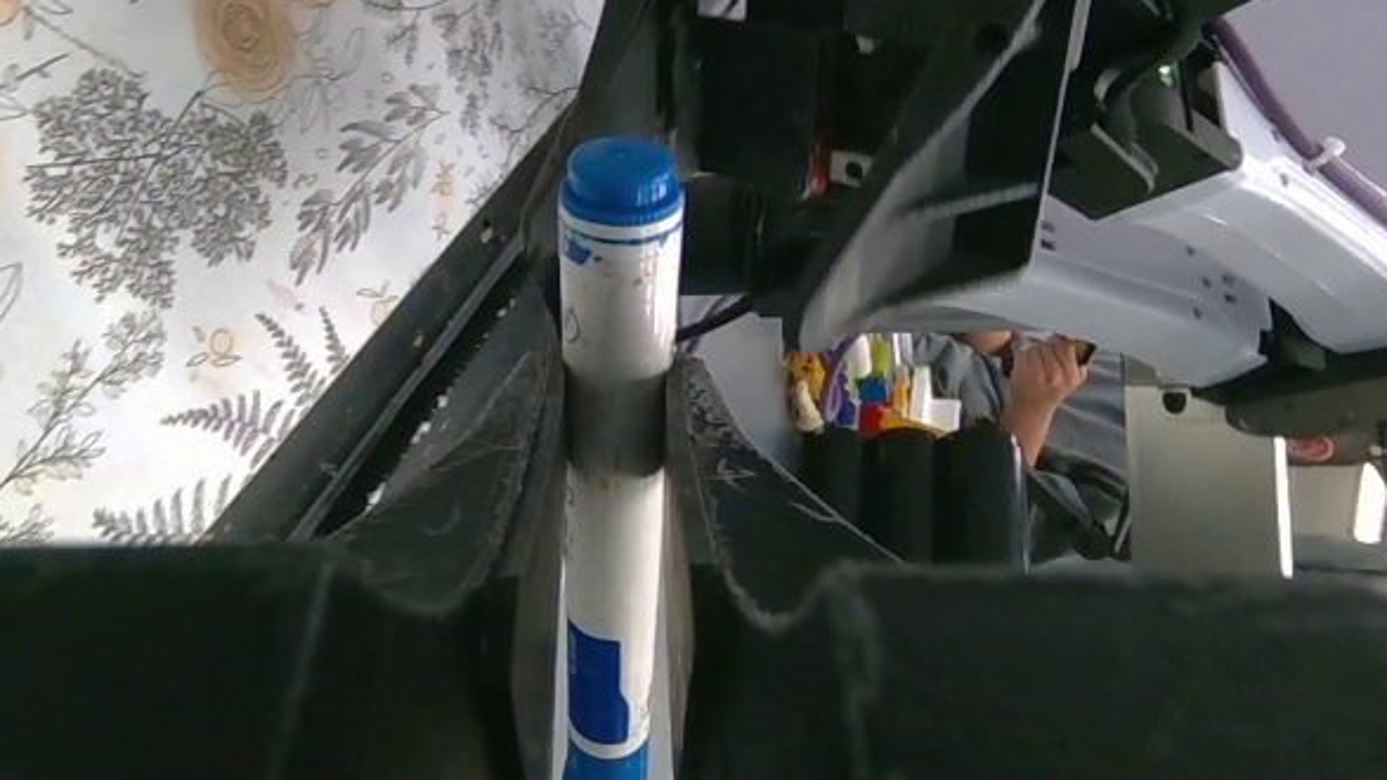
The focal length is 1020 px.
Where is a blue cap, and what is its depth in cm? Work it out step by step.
Position in the image: (624, 190)
Edges: (565, 182), (679, 182)
Size in the image = 679 - 565 = 114 px
Physical size ≈ 1.4 cm
Distance from the camera = focal length · physical size / size in the image = 1020 · 1.4 / 114 = 12.5 cm
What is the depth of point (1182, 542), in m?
1.041
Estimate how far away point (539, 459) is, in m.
0.101
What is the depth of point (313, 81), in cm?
31.7
